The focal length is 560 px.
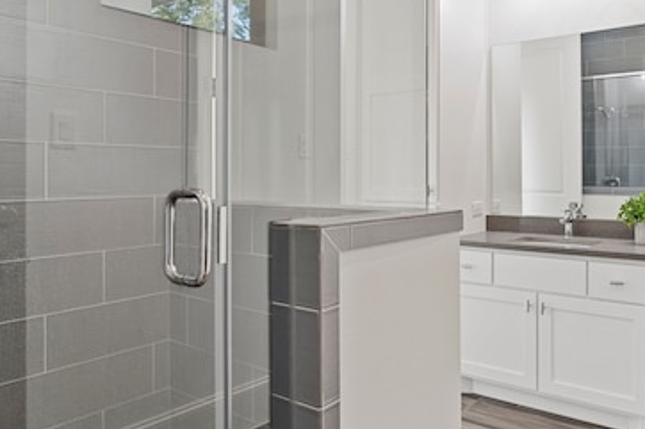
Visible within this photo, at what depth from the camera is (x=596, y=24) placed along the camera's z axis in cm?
287

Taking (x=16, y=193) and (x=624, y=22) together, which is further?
(x=624, y=22)

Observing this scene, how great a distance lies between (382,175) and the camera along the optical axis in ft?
6.02

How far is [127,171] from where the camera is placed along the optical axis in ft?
4.32

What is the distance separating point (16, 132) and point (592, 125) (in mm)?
2686

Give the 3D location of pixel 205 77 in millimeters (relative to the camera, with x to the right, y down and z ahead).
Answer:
(-255, -310, 1298)

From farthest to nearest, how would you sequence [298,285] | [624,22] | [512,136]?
1. [512,136]
2. [624,22]
3. [298,285]

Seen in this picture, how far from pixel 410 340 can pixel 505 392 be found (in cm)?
162

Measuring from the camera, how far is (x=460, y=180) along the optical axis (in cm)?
321

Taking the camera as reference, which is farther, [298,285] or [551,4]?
[551,4]

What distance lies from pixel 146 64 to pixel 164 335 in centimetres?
62

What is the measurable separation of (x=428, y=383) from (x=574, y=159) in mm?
1960

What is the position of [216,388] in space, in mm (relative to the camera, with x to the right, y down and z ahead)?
(-234, 397, 1364)

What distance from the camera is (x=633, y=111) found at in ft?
9.00

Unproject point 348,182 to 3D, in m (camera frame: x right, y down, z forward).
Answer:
(0.09, -0.10, 1.77)

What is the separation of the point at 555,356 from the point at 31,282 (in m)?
2.20

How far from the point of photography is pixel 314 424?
4.15 ft

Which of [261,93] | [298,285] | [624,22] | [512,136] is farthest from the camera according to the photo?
[512,136]

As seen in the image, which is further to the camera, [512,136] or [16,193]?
[512,136]

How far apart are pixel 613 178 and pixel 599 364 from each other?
1.01 meters

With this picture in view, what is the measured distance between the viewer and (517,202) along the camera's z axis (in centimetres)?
326

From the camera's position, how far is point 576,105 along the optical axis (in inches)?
117

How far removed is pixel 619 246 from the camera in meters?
2.57
